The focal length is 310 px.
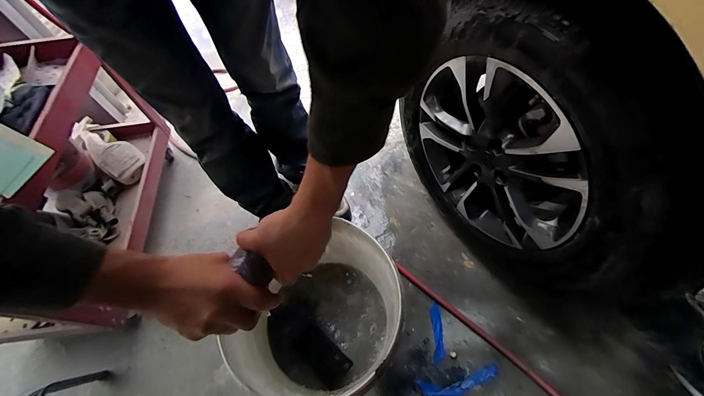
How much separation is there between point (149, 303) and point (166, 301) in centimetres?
2.6

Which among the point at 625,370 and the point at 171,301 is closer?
the point at 171,301

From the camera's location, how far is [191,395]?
0.732 metres

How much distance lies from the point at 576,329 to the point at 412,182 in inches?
22.21

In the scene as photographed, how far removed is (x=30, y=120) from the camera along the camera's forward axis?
2.105 ft

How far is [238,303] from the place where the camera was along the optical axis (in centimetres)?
33.0

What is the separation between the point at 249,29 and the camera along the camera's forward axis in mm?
547

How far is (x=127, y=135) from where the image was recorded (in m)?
0.963

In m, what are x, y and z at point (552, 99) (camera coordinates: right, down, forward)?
(0.300, -0.147, 0.466)

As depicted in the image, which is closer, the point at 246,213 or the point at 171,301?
the point at 171,301

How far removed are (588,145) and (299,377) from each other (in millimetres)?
659

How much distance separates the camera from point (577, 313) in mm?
769

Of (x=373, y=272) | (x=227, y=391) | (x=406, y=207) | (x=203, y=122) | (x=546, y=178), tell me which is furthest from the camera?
(x=406, y=207)

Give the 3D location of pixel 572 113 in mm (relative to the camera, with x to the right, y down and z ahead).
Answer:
(318, -122, 448)

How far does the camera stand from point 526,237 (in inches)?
26.15

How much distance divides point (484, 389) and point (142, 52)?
0.947 m

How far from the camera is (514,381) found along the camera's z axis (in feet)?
2.354

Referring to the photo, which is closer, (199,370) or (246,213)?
(199,370)

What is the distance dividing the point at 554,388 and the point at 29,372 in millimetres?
1124

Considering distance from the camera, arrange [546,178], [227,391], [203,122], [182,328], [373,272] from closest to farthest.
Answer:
[182,328]
[546,178]
[203,122]
[373,272]
[227,391]

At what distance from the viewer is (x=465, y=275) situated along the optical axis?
2.792 feet

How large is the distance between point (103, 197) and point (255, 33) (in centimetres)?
70.1

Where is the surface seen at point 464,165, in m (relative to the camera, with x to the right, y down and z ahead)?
(0.266, -0.077, 0.738)
